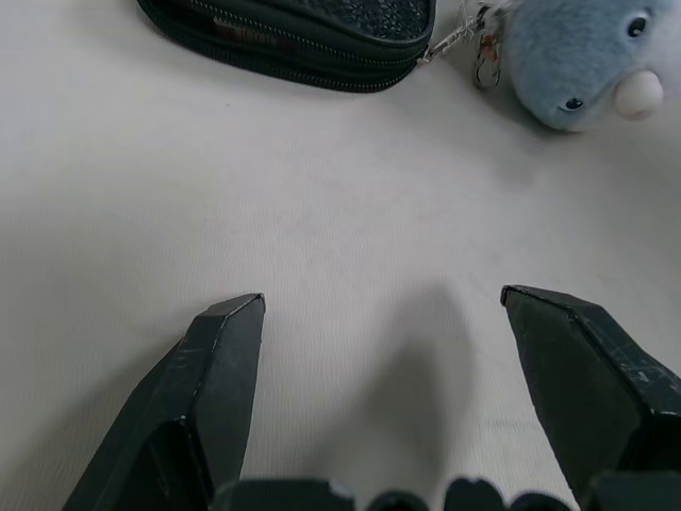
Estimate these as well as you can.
Question: Which is more close to camera, point column 565, row 442 or point column 515, row 59?
Answer: point column 565, row 442

Question: Let me know whether point column 137, row 210 is farther from the camera than 0.049 m. Yes or no?
Answer: Yes

Question: How far is point column 479, row 18 from me, looking through this camera in m? Just the number.
Answer: 0.189

Question: Point column 498, row 133: less than 0.34 m from camera? Yes or no?
Answer: Yes

Question: How distant is point column 515, row 59 from point column 565, row 442 in m? Just the number.
Answer: 0.156

Question: Along the viewing direction, how far away is point column 320, row 252 in m? Just the number.
Answer: 0.125

